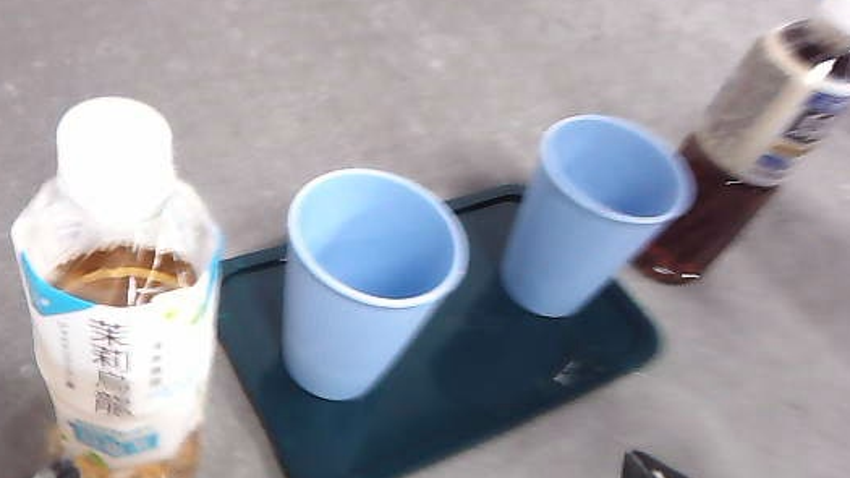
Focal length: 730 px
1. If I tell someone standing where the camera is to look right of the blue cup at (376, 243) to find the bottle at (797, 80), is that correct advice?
yes
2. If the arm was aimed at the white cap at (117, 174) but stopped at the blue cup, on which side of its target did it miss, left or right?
right
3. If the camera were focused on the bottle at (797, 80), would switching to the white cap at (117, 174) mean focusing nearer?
yes
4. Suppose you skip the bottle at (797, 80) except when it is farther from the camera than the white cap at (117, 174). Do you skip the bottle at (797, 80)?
no
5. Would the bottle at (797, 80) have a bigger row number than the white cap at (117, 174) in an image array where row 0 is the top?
no
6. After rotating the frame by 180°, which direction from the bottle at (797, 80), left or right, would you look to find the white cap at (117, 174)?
right
